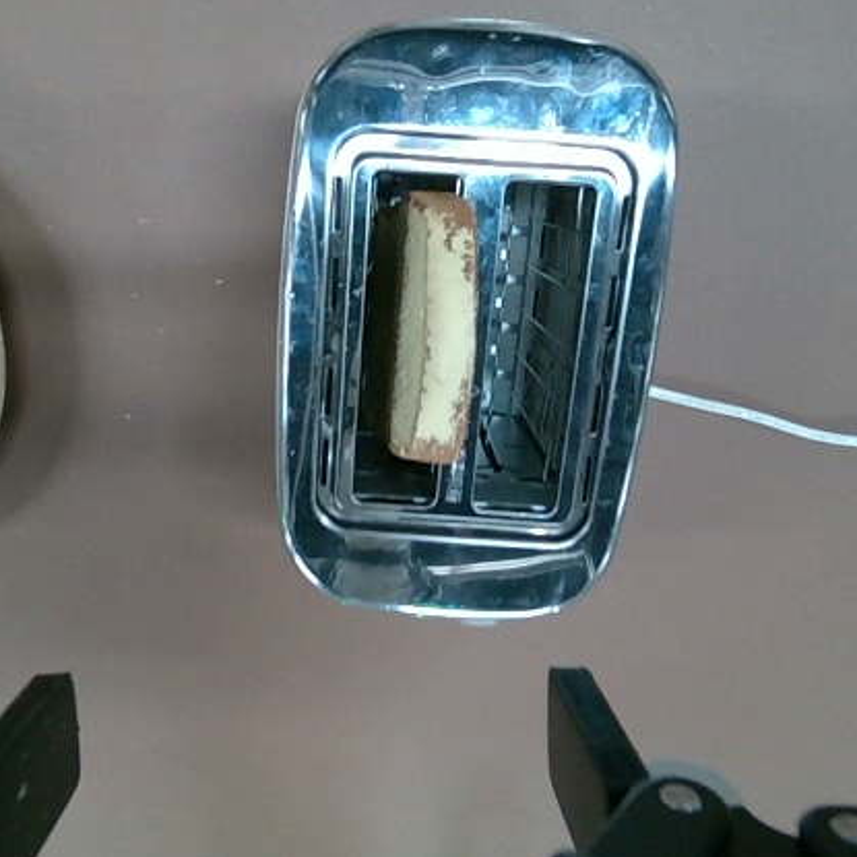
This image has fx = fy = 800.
**Going from the bottom of the image toward the top, which do you get to later: the toaster or the toast?
[A] the toast
[B] the toaster**
B

**After turning the printed photo 360 degrees, which side of the toaster is the toast on, right or left?
[A] right
[B] left**
B

**Starting at the toast and applying the offset to the toaster twice, on which side of the toaster do you land, left or right?
[A] left
[B] right**
B

**In top-left-origin pixel coordinates, is the y of the toast minus the y of the toaster positive or negative?
[A] positive
[B] negative**
A

